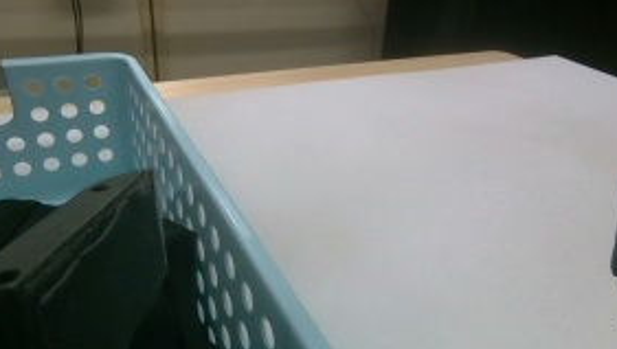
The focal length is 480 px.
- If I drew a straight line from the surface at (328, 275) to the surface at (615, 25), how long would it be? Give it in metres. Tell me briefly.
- roughly 1.03 metres
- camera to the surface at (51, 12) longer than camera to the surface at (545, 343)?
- Yes
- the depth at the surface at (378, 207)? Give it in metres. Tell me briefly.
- The depth is 0.31 metres.
